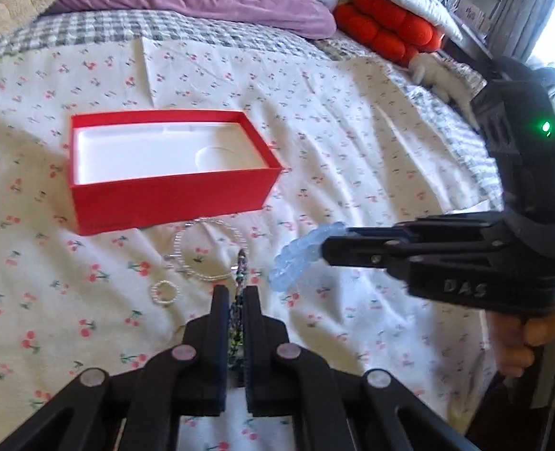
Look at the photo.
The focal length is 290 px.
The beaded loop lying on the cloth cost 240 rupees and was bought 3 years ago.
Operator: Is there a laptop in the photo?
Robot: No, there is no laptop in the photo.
Operator: Check if the red box @ (x=170, y=198) is closer to camera than the surface at (x=361, y=115). Return a boolean.
Robot: True
Operator: Estimate how far from the lens the cherry-print sheet @ (x=342, y=160) is.
Robot: Around 16.1 inches
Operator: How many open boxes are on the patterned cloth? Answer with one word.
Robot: One
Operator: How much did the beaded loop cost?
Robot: 240 rupees
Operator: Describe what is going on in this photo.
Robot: A red-sided container with a white inside sits on a pale cloth printed with small red flowers, with a beaded loop and a small ring-shaped item near it. A black gripper at the bottom holds a dark beaded strand, and another black gripper at the right holds something pale blue and translucent. A hand is partly visible at the right edge, and there are cushions and fabric in the background.
